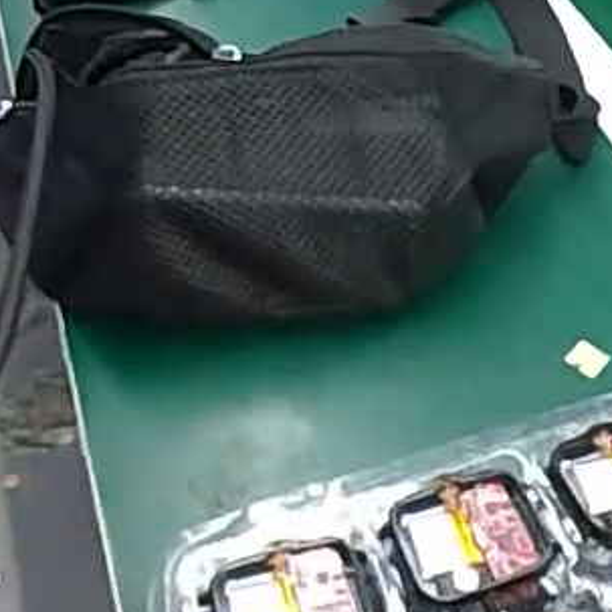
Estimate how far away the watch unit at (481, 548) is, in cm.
34.4
